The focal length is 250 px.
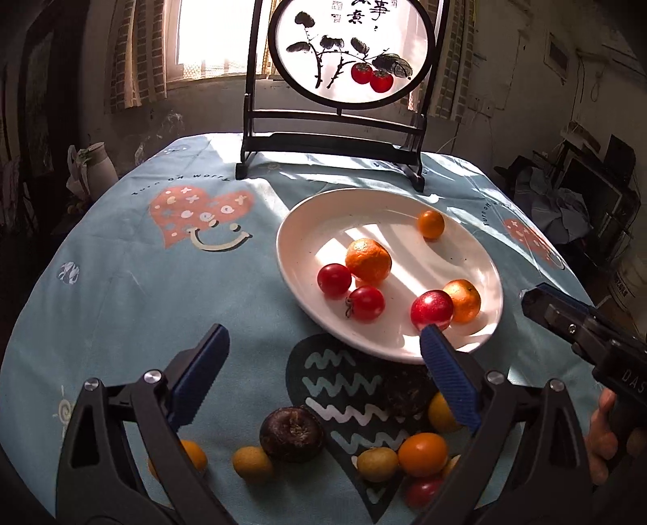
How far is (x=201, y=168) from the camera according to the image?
1.371 ft

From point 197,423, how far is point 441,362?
167 mm

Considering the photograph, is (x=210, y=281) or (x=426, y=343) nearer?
(x=426, y=343)

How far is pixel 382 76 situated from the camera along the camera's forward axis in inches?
14.18

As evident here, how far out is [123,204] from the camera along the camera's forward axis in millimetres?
286

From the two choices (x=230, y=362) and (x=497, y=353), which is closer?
(x=230, y=362)

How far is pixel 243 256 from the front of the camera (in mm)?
264

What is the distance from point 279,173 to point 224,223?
0.547ft

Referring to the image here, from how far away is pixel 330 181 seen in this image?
0.41 metres

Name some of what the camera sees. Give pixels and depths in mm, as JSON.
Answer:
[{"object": "red plum", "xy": [431, 309], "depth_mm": 191}, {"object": "black stand", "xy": [332, 150], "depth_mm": 466}, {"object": "blue patterned cloth", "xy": [154, 283], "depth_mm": 212}, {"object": "white plate", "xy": [324, 226], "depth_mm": 305}, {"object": "dark brown fruit", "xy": [291, 434], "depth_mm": 127}]

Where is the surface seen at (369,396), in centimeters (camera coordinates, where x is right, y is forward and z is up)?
(3.6, 17.1, -11.1)

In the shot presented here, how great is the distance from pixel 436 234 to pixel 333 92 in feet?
1.05

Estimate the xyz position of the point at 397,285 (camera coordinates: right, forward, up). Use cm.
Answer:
(7.7, 25.3, -3.1)

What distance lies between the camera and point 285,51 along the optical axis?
1.134 ft

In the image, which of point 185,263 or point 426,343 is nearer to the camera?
point 426,343

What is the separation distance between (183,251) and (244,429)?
201 millimetres

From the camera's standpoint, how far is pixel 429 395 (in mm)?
154

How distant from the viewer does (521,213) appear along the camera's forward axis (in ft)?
1.50
